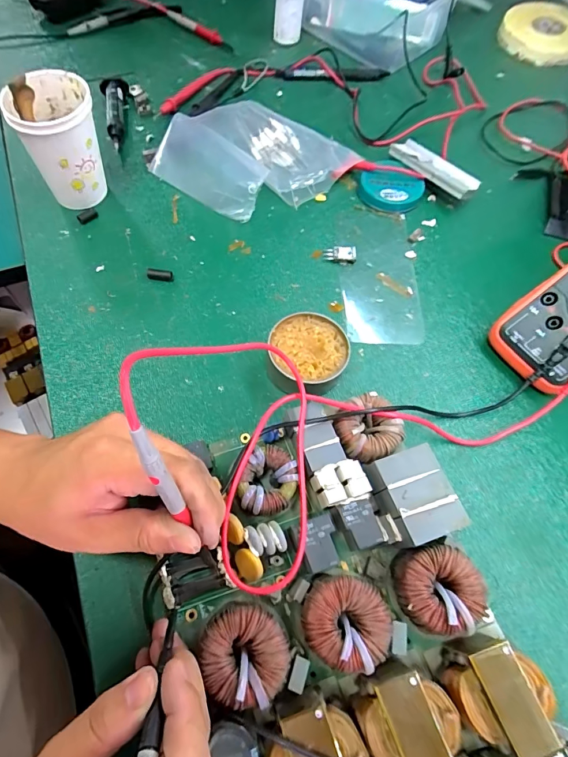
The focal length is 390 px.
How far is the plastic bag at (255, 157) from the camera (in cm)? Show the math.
Opposite edges: (174, 115), (328, 191)
Real span ~ 18.0 cm
Apparent span = sqrt((328 - 174)**2 + (191 - 115)**2) = 172 px
Distance = focal length * real span / apparent span = 390 * 18.0 / 172 = 40.8 cm
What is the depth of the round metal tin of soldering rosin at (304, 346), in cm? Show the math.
Opposite edges: (268, 355), (350, 355)
Real span ~ 6.6 cm
Apparent span = 350 - 268 = 82 px
Distance = focal length * real span / apparent span = 390 * 6.6 / 82 = 31.4 cm
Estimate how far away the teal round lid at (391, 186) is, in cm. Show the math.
Opposite edges: (357, 188), (425, 188)
Real span ~ 7.0 cm
Apparent span = 425 - 357 = 68 px
Distance = focal length * real span / apparent span = 390 * 7.0 / 68 = 40.1 cm
